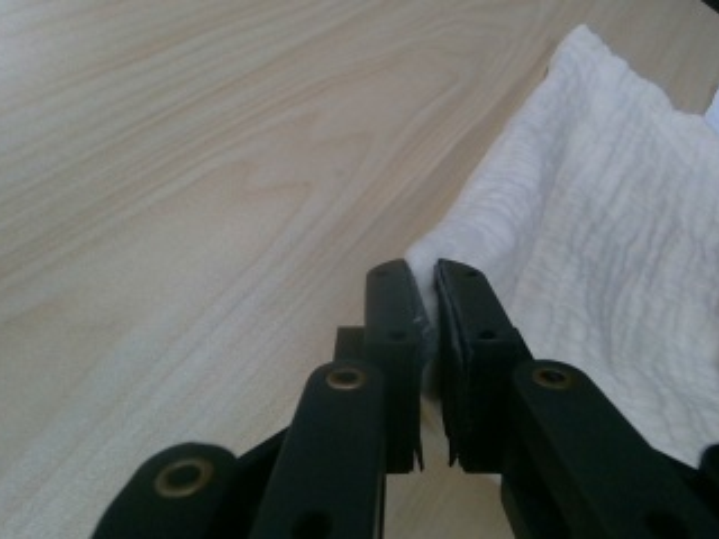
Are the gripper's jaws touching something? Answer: Yes, they are.
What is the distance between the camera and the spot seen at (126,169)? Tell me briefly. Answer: 16.4 cm from the camera.
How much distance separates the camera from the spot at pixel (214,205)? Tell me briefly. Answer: That's 16.8 cm.
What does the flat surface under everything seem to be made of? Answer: Light wood, or a wood-look laminate.
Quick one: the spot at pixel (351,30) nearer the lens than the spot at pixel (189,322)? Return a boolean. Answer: False
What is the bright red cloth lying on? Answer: The cloth is white, not red; it's on a wood-grain surface.
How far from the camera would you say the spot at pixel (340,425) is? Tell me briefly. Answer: Around 6.2 cm.
